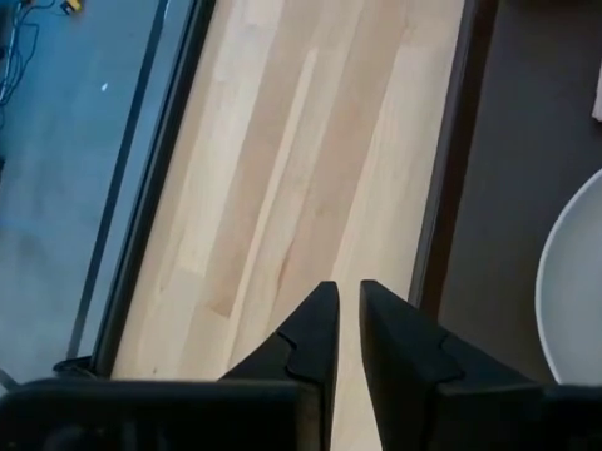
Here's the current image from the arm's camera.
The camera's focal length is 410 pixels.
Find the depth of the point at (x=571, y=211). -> 26.8 centimeters.
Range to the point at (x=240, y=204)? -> 42.4 centimeters.
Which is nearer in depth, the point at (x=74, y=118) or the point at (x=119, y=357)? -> The point at (x=119, y=357).
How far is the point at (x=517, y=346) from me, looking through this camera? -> 28.8 centimeters.
